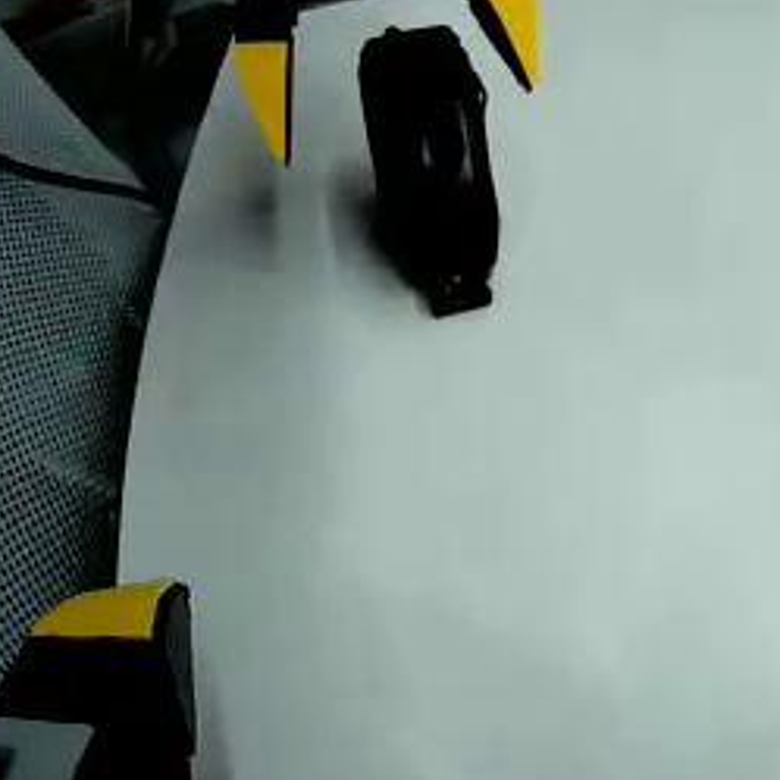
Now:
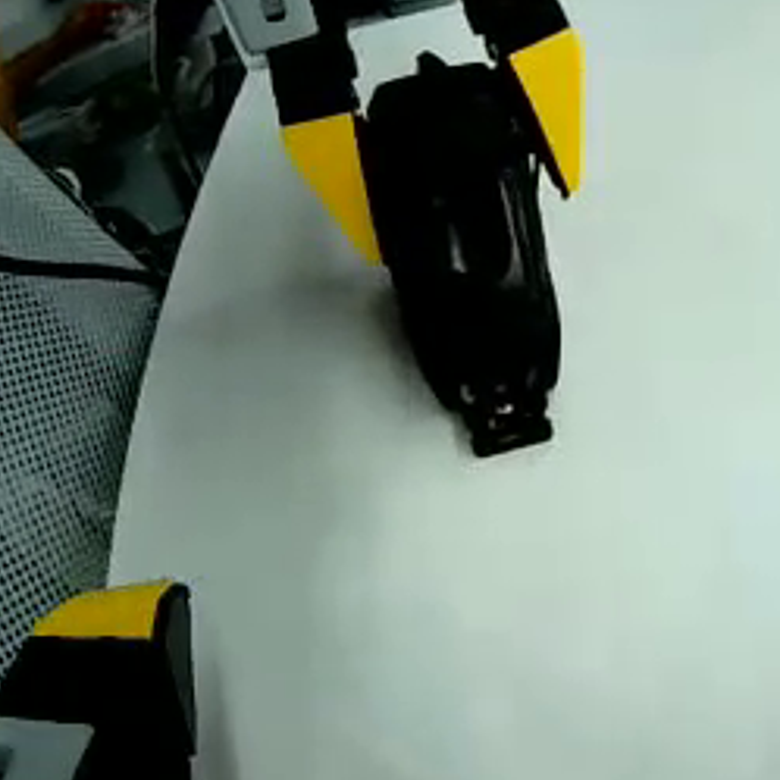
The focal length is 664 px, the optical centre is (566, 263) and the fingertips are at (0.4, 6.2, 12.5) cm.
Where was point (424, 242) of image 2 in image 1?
[404, 154]
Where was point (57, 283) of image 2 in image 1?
[83, 196]
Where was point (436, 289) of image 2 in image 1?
[410, 185]
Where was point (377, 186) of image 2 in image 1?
[371, 113]
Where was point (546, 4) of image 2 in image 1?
out of view
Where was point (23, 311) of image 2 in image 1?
[52, 222]
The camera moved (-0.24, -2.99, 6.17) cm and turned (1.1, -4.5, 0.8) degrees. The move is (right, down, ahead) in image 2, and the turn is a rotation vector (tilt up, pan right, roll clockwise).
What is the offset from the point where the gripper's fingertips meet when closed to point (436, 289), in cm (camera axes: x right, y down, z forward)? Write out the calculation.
In image 1: (410, 185)
Lens distortion: small
Without the rotation = (410, 185) rotated by (-1.1, 4.5, -0.8) degrees = (463, 201)
Disparity in y = 201 − 289 = -88 px
Pixels from centre = 201 − 263 = -62 px
Depth = (focal length × move down − pixels from centre × move ahead) / disparity = (664 × (-2.99) − (-62) × 6.17) / (-88) = (-1985.36 − (-382.54)) / (-88) = -1602.82 / (-88) = 18.2 cm
Right of the camera = (x − centre x) × depth / focal length = (436 − 566) × 18.2 / 664 = -3.6 cm
Down from the camera = (y − centre y) × depth / focal length = (289 − 263) × 18.2 / 664 = 0.7 cm
From the fingertips = (right, down, depth) − fingertips = (-3.6, 0.7, 18.2) − (0.4, 6.2, 12.5) = (-4.0, -5.5, 5.7) cm
Between the fingers? no
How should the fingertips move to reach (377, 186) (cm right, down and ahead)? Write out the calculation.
In image 1: (371, 113)
Lens distortion: too large to triangulate
Depth ≈ 18.1 cm
Right of the camera ≈ -5.3 cm
Down from the camera ≈ -2.2 cm
From the fingertips = (right, down, depth) − fingertips = (-5.3, -2.2, 18.1) − (0.4, 6.2, 12.5) = (-5.7, -8.4, 5.6) cm
Between the fingers? no
